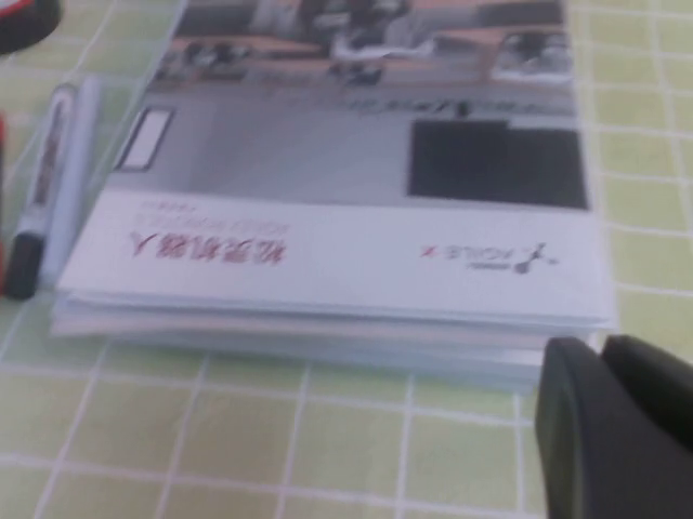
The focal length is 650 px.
Depth estimate for the point at (162, 424), please. Give it in centimetres. Leave out the unit. -> 28.2
What's the distance from my viewpoint to the booklet near (326, 216) (centimetres)? Leave out the unit. -> 27.3
Say how far the point at (213, 116) is from the point at (471, 135). Give it in centimetres. Leave out the unit. -> 12.0
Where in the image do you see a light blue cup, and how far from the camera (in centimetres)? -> not in view
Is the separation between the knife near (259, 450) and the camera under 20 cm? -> no knife visible
